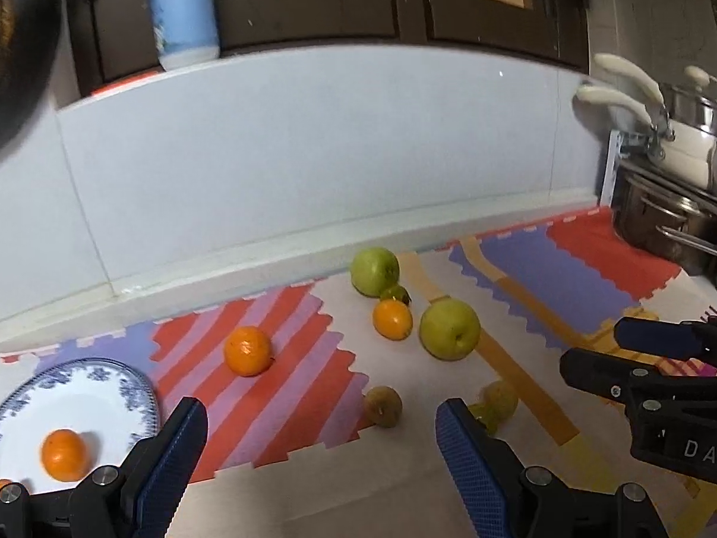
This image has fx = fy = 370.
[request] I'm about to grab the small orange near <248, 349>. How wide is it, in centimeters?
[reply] 3.8 cm wide.
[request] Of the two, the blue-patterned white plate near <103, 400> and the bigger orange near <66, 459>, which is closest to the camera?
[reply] The closer one is the bigger orange.
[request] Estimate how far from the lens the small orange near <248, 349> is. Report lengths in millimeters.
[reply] Estimated at 283 mm.
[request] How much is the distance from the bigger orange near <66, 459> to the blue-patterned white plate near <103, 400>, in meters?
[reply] 0.082 m or so.
